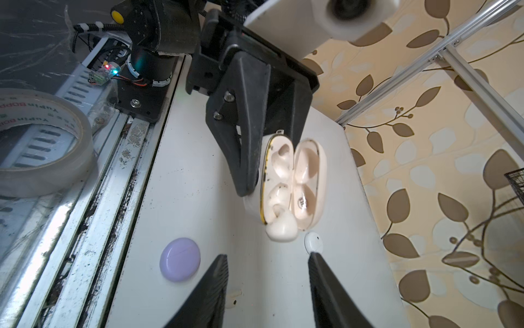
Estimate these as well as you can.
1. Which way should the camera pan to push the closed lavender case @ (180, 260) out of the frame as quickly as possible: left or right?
Right.
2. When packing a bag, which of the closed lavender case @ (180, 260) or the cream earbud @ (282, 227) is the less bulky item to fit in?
The cream earbud.
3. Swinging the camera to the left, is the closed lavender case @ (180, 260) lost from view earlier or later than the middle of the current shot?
Later.
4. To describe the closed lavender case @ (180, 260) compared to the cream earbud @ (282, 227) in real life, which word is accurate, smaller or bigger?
Bigger.
